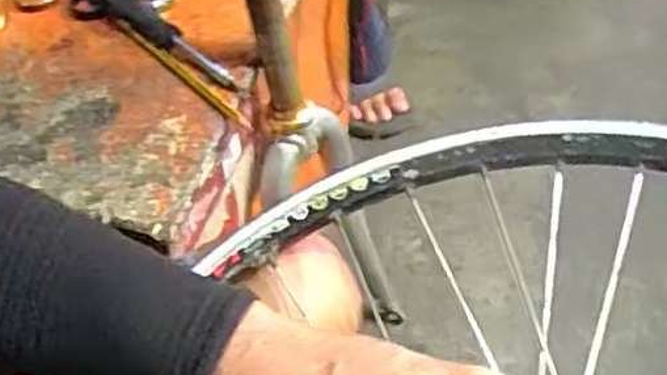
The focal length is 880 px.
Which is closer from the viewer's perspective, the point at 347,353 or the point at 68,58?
the point at 347,353

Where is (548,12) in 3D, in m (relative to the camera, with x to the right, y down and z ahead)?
(0.361, -0.294, 1.475)

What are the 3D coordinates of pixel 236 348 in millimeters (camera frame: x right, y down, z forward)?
(-44, 74, 400)

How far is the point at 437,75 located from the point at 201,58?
0.669m

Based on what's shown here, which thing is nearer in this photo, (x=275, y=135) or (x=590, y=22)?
(x=275, y=135)

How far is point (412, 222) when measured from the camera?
1.180 meters

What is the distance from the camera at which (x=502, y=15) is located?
146.8cm

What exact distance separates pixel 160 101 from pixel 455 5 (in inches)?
33.15

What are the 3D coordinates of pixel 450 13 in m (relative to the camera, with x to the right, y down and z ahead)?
(0.194, -0.289, 1.465)

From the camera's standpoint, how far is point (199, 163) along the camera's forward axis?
681 millimetres

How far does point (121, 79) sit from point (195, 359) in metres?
0.395

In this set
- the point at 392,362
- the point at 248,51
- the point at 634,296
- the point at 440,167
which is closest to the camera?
the point at 392,362

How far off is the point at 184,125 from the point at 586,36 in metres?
0.973

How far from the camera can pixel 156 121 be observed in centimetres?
70.9

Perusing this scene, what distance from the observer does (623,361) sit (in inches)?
40.94

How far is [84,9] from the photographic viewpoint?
0.765 metres

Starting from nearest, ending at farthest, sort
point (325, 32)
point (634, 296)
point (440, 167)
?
point (440, 167) → point (325, 32) → point (634, 296)

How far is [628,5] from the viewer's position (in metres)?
1.477

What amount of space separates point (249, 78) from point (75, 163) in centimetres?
15.9

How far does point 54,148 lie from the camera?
691mm

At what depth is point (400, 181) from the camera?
1.722ft

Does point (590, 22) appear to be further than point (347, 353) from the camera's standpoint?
Yes

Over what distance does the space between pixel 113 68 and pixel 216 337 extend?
0.405m
